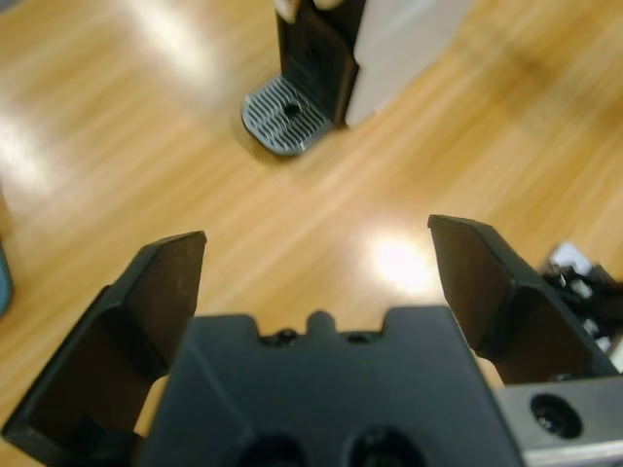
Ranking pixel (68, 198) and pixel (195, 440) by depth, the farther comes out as pixel (68, 198).
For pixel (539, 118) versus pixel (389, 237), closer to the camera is pixel (389, 237).
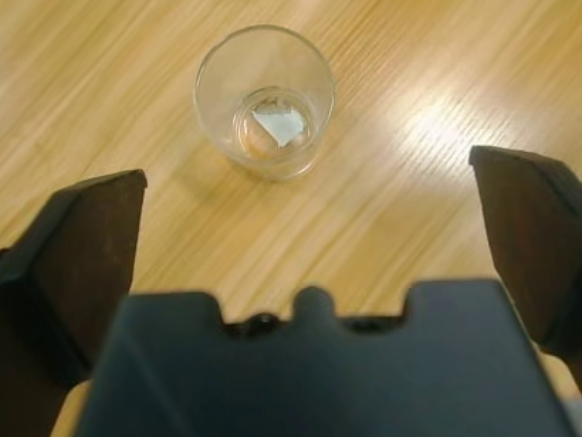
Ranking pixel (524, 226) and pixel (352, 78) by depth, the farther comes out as pixel (352, 78).
